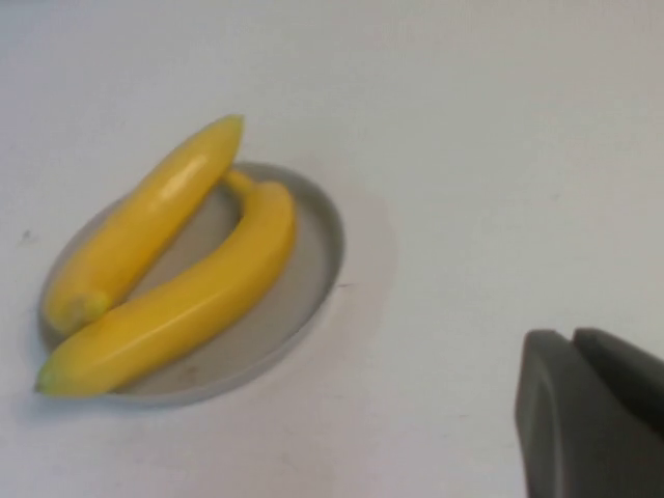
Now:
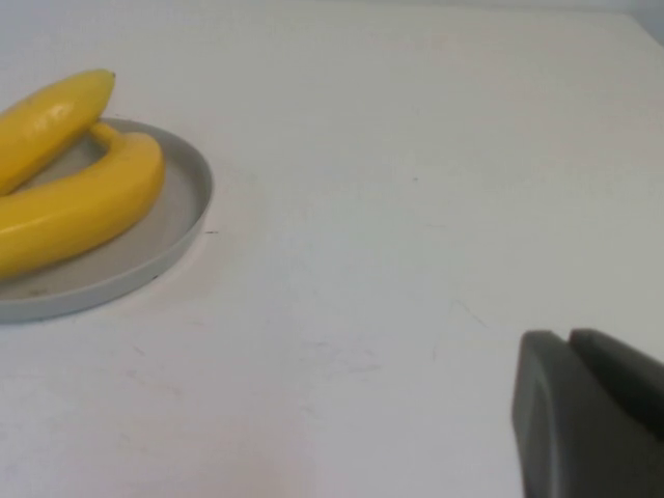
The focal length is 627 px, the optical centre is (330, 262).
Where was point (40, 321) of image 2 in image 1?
[199, 398]
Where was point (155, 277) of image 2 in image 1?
[297, 344]
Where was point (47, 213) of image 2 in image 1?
[195, 295]
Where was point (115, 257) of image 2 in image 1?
[259, 324]
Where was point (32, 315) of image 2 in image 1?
[192, 395]
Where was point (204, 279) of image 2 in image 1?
[345, 344]
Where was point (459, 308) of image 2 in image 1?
hidden
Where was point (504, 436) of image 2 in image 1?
out of view
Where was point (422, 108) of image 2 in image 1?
[561, 104]
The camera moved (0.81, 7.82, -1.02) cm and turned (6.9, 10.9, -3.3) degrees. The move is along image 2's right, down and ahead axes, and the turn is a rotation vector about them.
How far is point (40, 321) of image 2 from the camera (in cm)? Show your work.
Match in image 1: (199, 398)
Lens distortion: small
With the camera's turn undone = (199, 398) rotated by (-6.9, -10.9, 3.3) degrees = (49, 479)
Parallax in y = 479 - 321 = 158 px
Pixels from centre = 479 - 262 = 217 px
Depth = (focal length · move down - pixels from centre · move ahead) / parallax = (627 · 7.82 - 217 · (-1.02)) / 158 = (4903.14 - (-221.34)) / 158 = 5124.48 / 158 = 32.4 cm
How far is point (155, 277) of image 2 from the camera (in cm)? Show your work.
Match in image 1: (297, 344)
Lens distortion: small
With the camera's turn undone = (297, 344) rotated by (-6.9, -10.9, 3.3) degrees = (165, 421)
Parallax in y = 421 - 277 = 144 px
Pixels from centre = 421 - 262 = 159 px
Depth = (focal length · move down - pixels from centre · move ahead) / parallax = (627 · 7.82 - 159 · (-1.02)) / 144 = (4903.14 - (-162.18)) / 144 = 5065.32 / 144 = 35.2 cm
